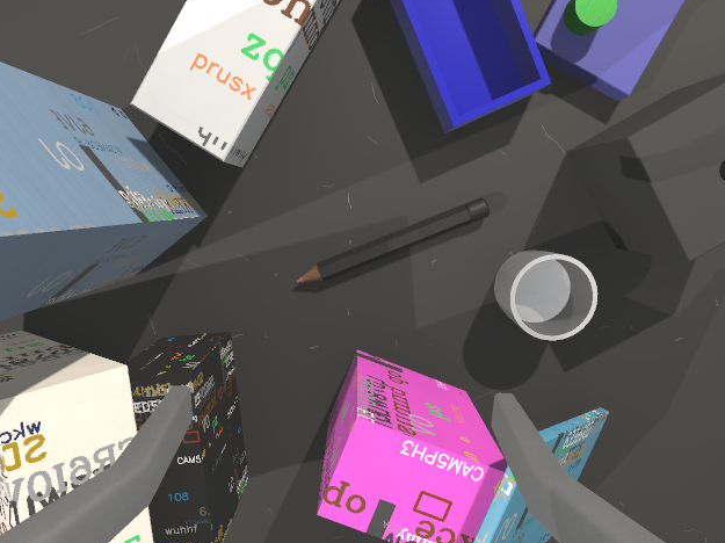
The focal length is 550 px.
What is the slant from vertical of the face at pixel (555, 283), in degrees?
About 90°

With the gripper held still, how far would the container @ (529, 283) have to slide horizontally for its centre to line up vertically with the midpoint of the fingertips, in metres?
About 0.10 meters

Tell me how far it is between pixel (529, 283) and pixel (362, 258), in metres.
About 0.09 meters

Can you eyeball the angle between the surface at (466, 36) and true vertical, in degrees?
About 90°

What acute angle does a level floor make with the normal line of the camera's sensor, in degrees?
About 83°

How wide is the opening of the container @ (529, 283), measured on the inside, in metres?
About 0.04 meters

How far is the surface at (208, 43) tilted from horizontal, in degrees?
About 0°

